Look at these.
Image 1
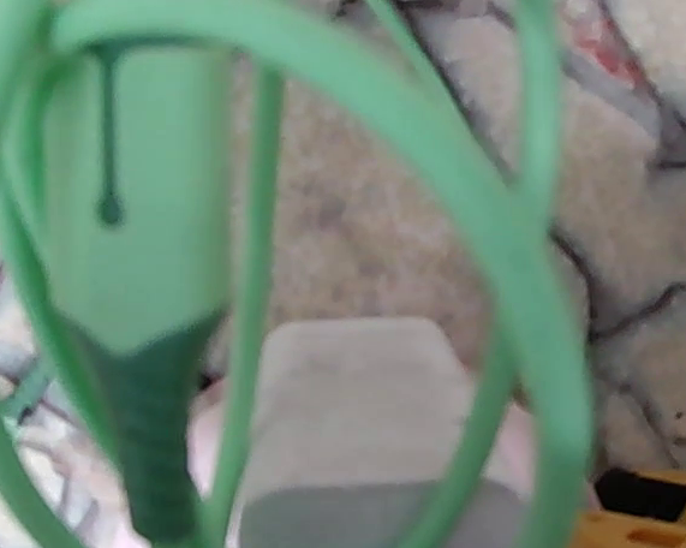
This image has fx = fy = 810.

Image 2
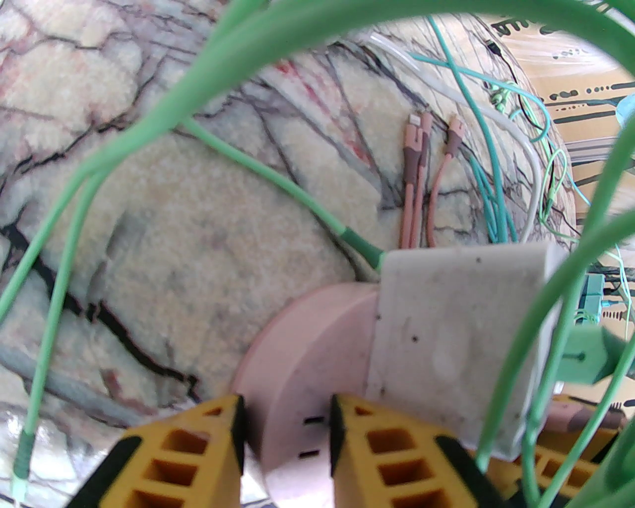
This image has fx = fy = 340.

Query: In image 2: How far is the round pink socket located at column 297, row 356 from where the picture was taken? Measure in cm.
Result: 8.7 centimetres
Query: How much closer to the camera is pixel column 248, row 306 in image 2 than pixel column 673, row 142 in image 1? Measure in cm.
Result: 6.2 centimetres
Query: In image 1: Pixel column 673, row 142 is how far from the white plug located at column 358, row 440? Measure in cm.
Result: 12.2 centimetres
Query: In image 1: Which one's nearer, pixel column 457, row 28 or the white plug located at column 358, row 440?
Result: the white plug located at column 358, row 440
